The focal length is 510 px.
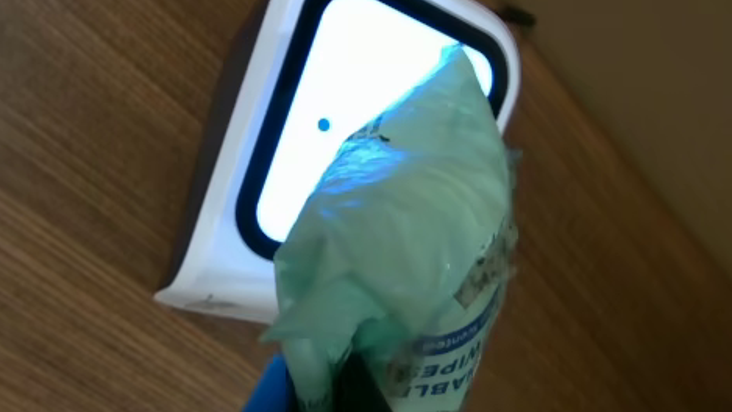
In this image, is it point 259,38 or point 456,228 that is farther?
point 259,38

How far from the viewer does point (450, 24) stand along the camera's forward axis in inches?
5.92

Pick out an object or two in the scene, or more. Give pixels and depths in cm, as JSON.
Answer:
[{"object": "scanner", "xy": [233, 241], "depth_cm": 13.9}, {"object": "pale green packet", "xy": [405, 233], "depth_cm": 9.8}]

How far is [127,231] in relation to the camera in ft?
0.598

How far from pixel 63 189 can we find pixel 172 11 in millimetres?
82

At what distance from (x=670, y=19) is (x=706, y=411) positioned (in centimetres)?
27.3

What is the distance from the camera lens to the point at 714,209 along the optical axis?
0.348 metres

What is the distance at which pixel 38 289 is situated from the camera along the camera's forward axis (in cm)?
16.6

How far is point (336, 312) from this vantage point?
95 millimetres

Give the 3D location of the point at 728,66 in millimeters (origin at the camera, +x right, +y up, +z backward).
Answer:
(176, 69, -261)

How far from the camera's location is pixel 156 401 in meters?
0.185

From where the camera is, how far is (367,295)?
97 millimetres

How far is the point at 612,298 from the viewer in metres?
0.327

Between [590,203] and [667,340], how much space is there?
0.114m

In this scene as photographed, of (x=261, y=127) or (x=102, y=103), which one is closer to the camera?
(x=261, y=127)

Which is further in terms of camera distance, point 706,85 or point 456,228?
point 706,85

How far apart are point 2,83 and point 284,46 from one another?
11.0 centimetres

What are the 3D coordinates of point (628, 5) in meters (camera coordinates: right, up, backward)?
(0.129, 0.100, -0.260)
